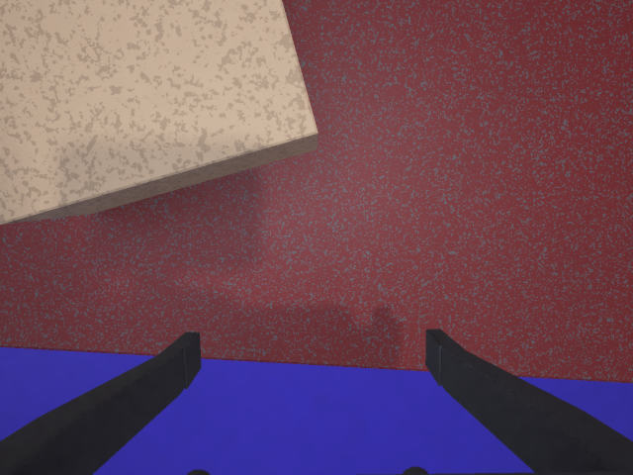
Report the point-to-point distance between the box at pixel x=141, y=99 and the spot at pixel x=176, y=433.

1.168 m

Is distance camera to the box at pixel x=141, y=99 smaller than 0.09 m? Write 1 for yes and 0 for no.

0

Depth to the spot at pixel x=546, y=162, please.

0.206 m

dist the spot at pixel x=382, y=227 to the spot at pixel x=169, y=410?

1.088 m

